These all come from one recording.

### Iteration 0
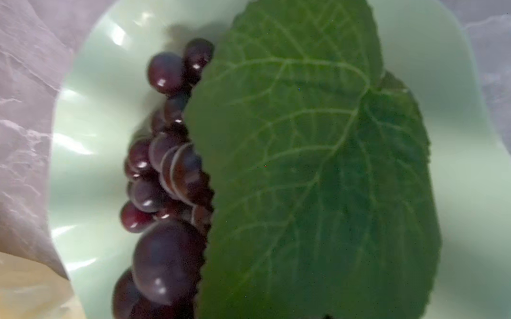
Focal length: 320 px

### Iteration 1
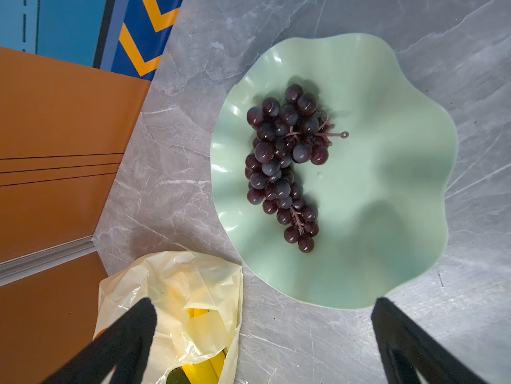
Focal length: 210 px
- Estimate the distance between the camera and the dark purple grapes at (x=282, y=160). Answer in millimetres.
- 221 millimetres
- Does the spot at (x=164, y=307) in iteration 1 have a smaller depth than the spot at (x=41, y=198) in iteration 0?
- no
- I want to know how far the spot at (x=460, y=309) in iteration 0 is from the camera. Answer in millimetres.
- 140 millimetres
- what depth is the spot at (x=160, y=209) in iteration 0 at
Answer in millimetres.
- 161 millimetres
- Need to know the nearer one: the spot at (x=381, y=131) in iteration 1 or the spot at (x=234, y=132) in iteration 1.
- the spot at (x=381, y=131) in iteration 1
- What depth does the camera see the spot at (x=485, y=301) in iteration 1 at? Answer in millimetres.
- 178 millimetres
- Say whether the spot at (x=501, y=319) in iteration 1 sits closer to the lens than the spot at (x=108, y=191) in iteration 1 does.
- yes
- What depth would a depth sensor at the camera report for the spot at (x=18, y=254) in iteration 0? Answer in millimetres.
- 298 millimetres
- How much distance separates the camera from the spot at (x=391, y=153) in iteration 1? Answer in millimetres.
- 194 millimetres
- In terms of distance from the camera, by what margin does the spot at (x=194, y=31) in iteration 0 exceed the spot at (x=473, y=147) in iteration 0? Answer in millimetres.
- 31 millimetres
